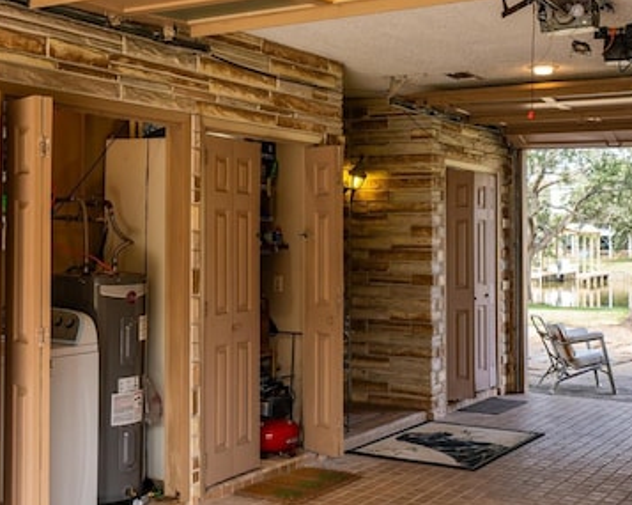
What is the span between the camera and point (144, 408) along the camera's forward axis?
5.30 metres

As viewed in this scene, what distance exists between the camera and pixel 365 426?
742 centimetres

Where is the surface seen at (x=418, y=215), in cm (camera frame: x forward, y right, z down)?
(826, 93, -34)

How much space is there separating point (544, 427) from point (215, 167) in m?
3.95

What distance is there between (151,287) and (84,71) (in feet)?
4.66

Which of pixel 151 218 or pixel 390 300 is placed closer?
pixel 151 218

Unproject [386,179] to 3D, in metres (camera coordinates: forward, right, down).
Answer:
(8.43, 0.65, -0.68)

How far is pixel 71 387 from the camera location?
4656 mm

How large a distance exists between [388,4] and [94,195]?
7.67ft

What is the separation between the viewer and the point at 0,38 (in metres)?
4.12

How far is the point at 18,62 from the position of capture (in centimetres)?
421

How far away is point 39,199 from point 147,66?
1265mm

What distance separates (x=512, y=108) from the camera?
322 inches

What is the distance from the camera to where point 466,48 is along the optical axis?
6007mm

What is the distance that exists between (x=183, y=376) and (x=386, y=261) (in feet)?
11.6

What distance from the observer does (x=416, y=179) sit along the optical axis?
8.27 m

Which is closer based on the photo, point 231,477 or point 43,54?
point 43,54

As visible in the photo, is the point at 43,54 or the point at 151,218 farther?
the point at 151,218

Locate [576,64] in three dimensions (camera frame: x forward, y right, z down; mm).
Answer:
(6591, 1884, -1362)

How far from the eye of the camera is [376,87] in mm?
7708

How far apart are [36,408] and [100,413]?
3.33 ft

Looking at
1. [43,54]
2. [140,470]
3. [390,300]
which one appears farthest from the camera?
[390,300]

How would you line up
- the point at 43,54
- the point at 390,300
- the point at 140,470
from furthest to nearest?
the point at 390,300, the point at 140,470, the point at 43,54
